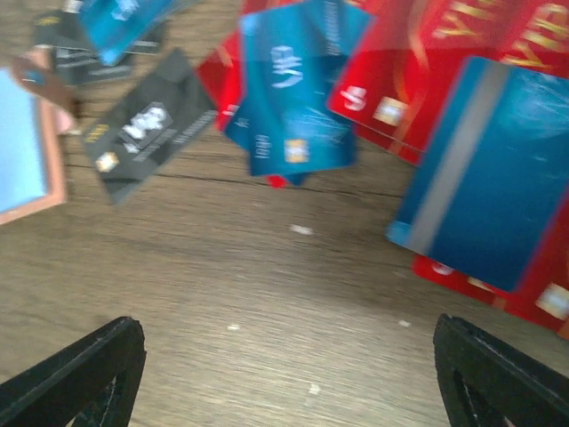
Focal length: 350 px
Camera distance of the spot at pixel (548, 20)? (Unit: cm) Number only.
13.9
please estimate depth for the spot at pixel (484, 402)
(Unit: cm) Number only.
7.9
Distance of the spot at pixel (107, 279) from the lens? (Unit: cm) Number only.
20.2
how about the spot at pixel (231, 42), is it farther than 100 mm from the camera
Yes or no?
yes
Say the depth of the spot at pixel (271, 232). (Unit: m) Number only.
0.172
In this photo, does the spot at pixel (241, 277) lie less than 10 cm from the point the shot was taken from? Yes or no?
no
